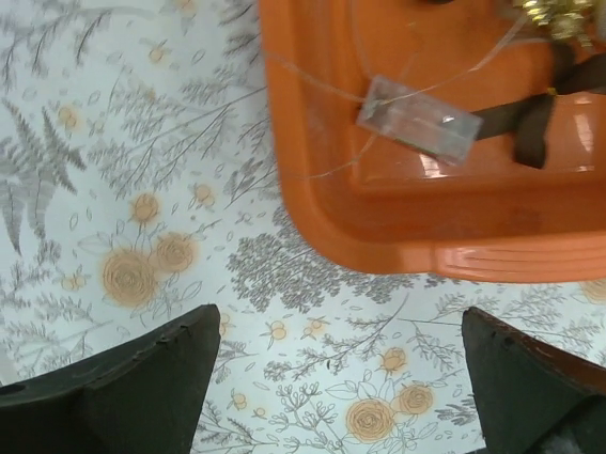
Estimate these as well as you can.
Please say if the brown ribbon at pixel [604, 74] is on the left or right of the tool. right
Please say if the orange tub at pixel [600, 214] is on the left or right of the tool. right
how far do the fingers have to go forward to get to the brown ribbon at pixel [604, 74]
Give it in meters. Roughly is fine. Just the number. 0.16
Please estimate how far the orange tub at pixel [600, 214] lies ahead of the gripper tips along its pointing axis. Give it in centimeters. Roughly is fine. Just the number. 9
